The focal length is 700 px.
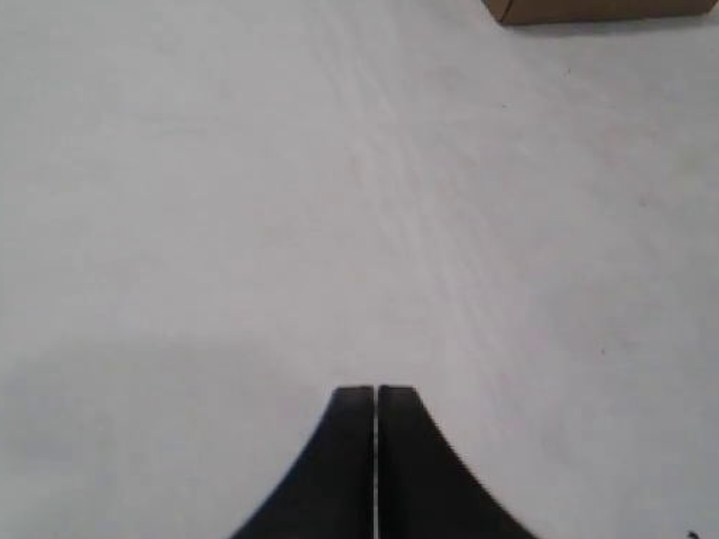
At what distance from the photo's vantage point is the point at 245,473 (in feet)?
0.657

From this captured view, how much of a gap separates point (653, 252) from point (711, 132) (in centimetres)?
9.8

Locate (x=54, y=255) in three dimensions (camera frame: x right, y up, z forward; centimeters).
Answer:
(-9.8, 0.5, 22.6)

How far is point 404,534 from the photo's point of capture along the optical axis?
0.078 metres

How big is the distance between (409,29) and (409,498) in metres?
0.293

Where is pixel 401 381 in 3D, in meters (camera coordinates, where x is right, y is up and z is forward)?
(0.014, -0.036, 0.227)

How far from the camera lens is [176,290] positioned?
229 millimetres

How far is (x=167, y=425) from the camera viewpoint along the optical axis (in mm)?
203

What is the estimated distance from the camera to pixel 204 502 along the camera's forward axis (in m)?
0.193

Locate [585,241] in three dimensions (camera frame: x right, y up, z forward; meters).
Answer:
(0.091, 0.012, 0.282)

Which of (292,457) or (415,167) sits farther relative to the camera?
(415,167)

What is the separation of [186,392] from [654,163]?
23.3 cm

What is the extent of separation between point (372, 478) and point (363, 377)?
122mm

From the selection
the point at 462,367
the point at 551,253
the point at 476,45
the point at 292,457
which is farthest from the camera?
the point at 476,45

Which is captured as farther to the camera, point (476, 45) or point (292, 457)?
point (476, 45)

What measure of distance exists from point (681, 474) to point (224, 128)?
8.06 inches

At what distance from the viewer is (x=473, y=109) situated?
12.33 inches

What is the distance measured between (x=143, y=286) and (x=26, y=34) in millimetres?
128

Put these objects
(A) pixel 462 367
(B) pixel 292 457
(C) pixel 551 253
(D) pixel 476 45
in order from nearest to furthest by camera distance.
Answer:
(B) pixel 292 457
(A) pixel 462 367
(C) pixel 551 253
(D) pixel 476 45

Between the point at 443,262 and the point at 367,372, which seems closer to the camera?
the point at 367,372

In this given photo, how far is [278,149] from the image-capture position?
0.274 meters

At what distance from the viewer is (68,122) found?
0.259 m

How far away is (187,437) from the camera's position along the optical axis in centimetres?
20.2
